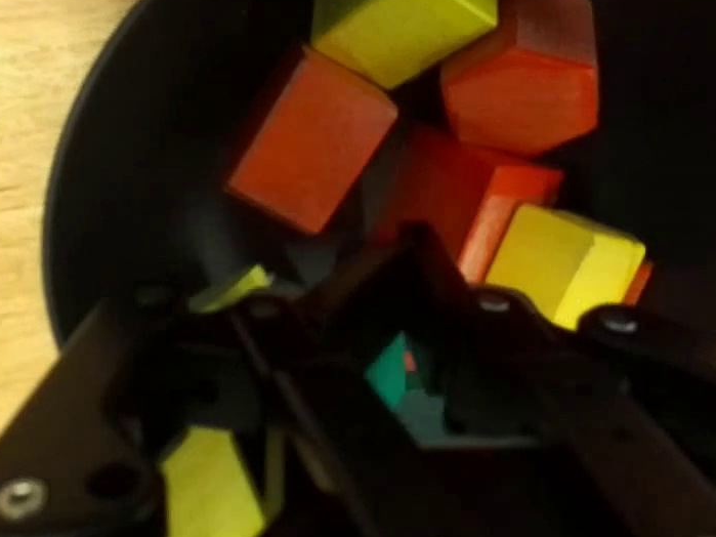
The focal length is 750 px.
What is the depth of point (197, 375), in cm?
10.9
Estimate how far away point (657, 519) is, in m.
0.074
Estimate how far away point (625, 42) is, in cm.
18.8
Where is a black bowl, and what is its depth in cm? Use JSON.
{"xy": [695, 169], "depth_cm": 19.3}
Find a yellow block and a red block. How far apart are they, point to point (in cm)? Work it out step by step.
Yellow block: pixel (408, 0), depth ~ 16.8 cm
Red block: pixel (326, 116), depth ~ 18.7 cm
Difference in the image plane ~ 2.9 cm
Depth difference = 18.7 - 16.8 = 1.9 cm
Straight-line distance = sqrt(difference in the image plane**2 + depth difference**2) = sqrt(2.9**2 + 1.9**2) = 3.5 cm
